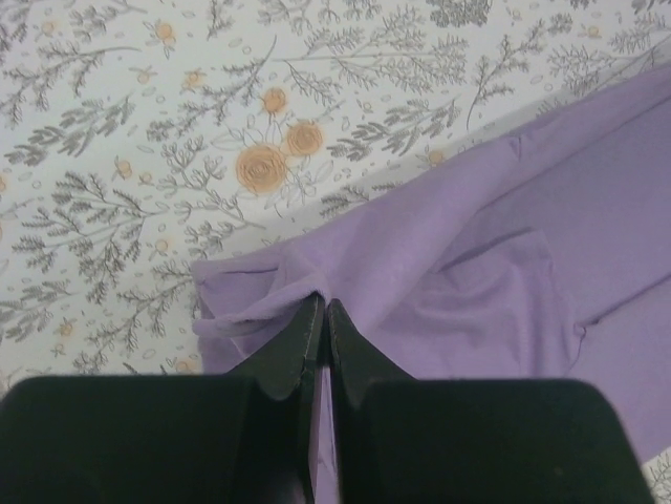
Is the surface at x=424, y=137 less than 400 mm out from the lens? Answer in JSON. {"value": true}
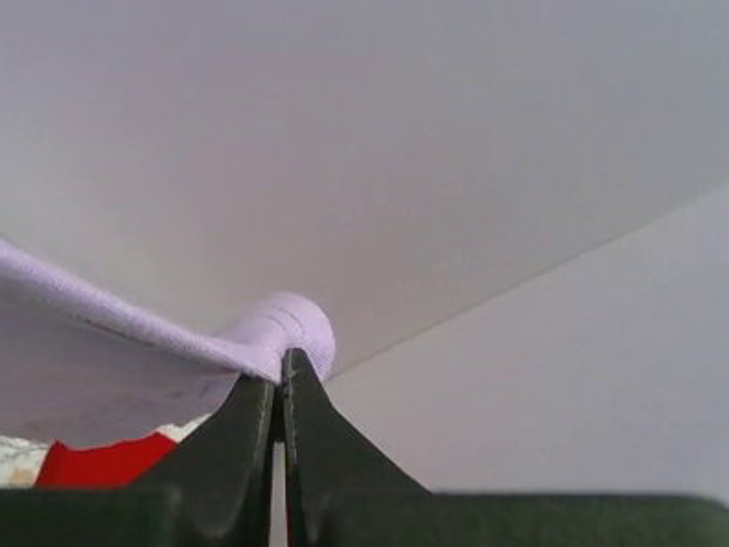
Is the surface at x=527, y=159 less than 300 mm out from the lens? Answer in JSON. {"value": false}
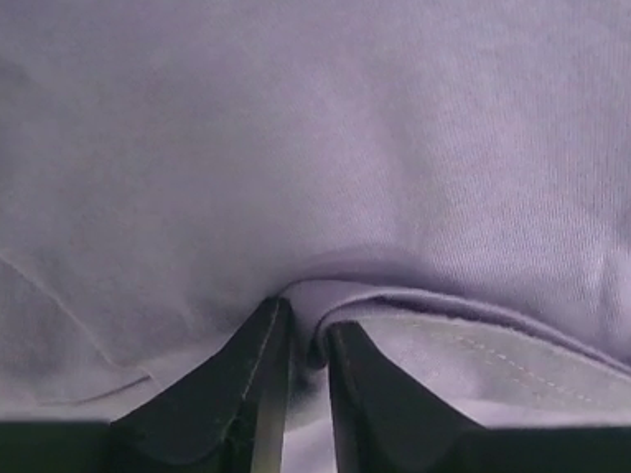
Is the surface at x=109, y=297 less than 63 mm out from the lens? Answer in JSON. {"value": false}
